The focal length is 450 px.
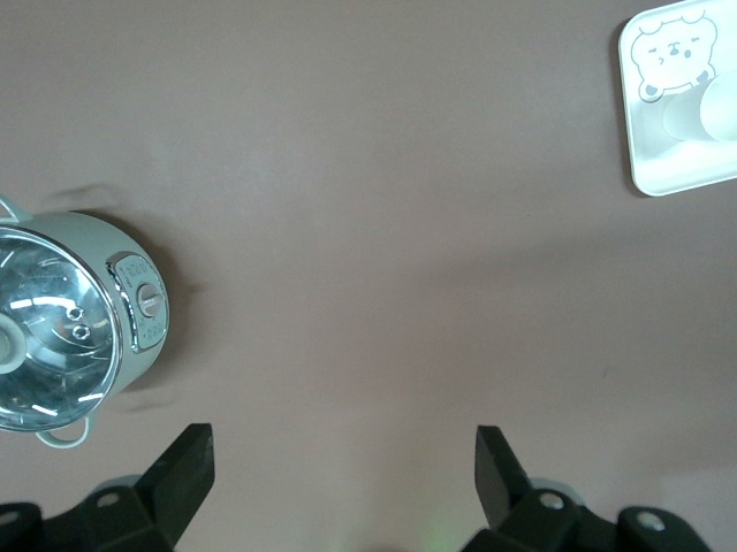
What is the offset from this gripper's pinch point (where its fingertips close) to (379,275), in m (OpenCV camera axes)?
(0.020, -0.070, 0.444)

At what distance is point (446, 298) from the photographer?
24.21 inches

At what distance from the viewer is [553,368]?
0.636 m

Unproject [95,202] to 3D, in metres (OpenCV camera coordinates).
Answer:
(-0.370, -0.104, 0.591)

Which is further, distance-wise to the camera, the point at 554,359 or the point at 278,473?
the point at 278,473

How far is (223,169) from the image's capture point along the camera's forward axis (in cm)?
58.0

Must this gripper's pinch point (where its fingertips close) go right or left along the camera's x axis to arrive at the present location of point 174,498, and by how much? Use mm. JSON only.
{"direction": "left", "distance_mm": 45}

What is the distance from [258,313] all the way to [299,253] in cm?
10.4

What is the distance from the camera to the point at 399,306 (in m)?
0.618

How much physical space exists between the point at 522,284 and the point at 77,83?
63.2 centimetres

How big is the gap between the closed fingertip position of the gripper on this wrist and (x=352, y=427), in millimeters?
518

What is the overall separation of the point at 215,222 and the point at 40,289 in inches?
8.98

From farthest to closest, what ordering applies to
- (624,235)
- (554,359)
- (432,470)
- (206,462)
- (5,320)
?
(432,470) → (554,359) → (624,235) → (5,320) → (206,462)

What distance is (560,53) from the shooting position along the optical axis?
0.546m

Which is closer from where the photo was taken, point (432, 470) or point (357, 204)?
point (357, 204)

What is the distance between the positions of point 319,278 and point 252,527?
41.9cm

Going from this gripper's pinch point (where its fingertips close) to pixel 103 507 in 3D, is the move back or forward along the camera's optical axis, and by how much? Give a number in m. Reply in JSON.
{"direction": "back", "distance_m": 0.062}

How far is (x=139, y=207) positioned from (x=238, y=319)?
7.79 inches

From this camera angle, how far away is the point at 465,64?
550mm

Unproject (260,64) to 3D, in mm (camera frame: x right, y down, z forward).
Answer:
(-138, -269, 552)

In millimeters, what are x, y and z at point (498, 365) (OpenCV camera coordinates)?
(179, 120, 636)

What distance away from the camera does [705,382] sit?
63.9 centimetres

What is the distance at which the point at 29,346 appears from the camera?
0.541 meters

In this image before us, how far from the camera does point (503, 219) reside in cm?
59.1

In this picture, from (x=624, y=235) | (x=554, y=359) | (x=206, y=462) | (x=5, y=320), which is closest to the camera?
(x=206, y=462)

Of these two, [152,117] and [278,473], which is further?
[278,473]

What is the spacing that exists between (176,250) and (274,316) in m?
0.160
